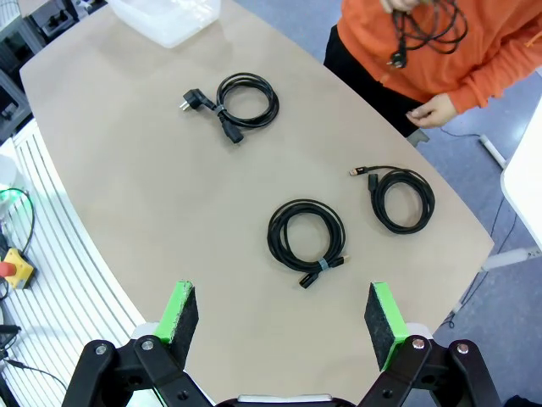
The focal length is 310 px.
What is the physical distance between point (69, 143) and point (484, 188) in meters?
2.006

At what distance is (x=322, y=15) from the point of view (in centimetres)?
191.0

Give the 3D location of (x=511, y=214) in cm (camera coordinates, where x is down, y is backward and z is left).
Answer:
(2.5, -150.0, -151.6)

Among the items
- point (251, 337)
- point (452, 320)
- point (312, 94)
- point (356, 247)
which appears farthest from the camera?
point (452, 320)

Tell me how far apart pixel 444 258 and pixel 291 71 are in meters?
0.496

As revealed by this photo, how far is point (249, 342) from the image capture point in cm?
46.5

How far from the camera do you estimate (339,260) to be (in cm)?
49.4

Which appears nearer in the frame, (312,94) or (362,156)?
(362,156)

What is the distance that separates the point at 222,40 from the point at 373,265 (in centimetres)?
59.6

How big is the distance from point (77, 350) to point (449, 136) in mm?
2040

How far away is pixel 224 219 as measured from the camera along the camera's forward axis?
52.1cm

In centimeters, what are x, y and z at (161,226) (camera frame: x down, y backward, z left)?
(2.8, -51.3, 19.3)

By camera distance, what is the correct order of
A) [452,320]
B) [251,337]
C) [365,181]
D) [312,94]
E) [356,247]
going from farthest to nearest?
[452,320], [312,94], [365,181], [356,247], [251,337]

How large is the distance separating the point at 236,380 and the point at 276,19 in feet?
7.120

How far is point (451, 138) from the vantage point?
63.96 inches

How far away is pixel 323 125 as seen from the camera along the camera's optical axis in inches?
22.88

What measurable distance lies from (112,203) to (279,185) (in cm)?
31.6

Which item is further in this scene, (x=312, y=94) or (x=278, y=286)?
(x=312, y=94)

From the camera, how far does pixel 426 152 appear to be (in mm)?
1592

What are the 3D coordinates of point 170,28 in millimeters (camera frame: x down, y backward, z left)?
(-399, -560, 220)

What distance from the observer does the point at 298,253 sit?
1.673 ft

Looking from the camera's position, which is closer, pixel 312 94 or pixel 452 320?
pixel 312 94

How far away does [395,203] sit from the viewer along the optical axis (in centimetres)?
54.1
